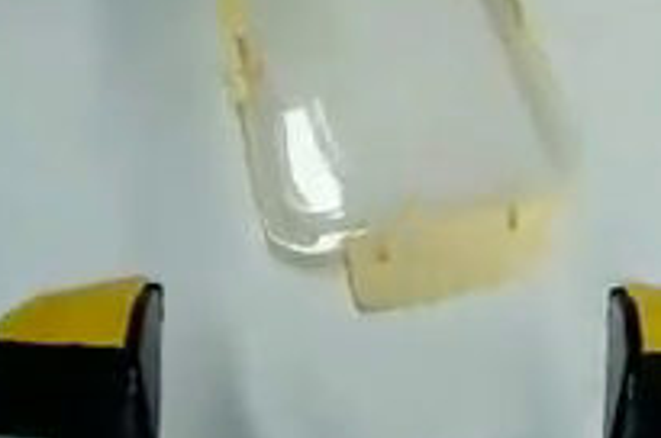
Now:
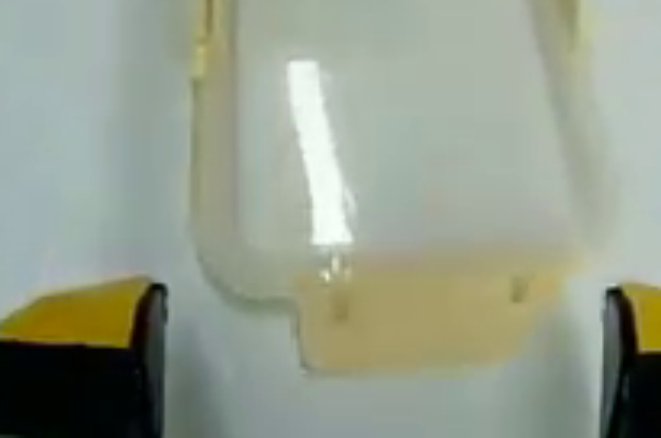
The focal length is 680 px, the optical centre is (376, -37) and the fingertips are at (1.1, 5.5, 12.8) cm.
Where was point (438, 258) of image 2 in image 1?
[448, 205]
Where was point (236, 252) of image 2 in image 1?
[288, 223]
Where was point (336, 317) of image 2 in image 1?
[380, 258]
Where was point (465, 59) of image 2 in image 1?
[439, 58]
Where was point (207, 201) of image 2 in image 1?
[258, 188]
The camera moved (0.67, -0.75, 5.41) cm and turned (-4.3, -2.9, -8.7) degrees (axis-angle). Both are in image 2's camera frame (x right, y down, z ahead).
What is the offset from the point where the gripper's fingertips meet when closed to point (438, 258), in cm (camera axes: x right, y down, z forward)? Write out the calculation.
Match in image 1: (448, 205)
Lens distortion: significant, but it mostly cancels in the depth
Without the rotation = (448, 205) rotated by (4.3, 2.9, 8.7) degrees = (448, 161)
Disparity in y = 161 − 258 = -97 px
Pixels from centre = 161 − (-37) = 198 px
Depth = (focal length × move down − pixels from centre × move ahead) / disparity = (680 × (-0.75) − 198 × 5.41) / (-97) = (-510 − 1071.18) / (-97) = -1581.18 / (-97) = 16.3 cm
Right of the camera ≈ 1.6 cm
Down from the camera ≈ 7.6 cm
Offset = (right, down, depth) − fingertips = (1.6, 7.6, 16.3) − (1.1, 5.5, 12.8) = (0.5, 2.1, 3.5) cm
If I closed now, would that point be between the fingertips? no
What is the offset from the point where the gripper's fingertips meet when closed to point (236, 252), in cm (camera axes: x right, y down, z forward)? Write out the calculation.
Match in image 1: (288, 223)
Lens distortion: significant, but it mostly cancels in the depth
Without the rotation = (288, 223) rotated by (4.3, 2.9, 8.7) degrees = (291, 152)
Disparity in y = 152 − 252 = -100 px
Pixels from centre = 152 − (-37) = 189 px
Depth = (focal length × move down − pixels from centre × move ahead) / disparity = (680 × (-0.75) − 189 × 5.41) / (-100) = (-510 − 1022.49) / (-100) = -1532.49 / (-100) = 15.3 cm
Right of the camera ≈ -3.4 cm
Down from the camera ≈ 7.1 cm
Offset = (right, down, depth) − fingertips = (-3.4, 7.1, 15.3) − (1.1, 5.5, 12.8) = (-4.5, 1.6, 2.5) cm
If I closed now, would that point be between the fingertips? no
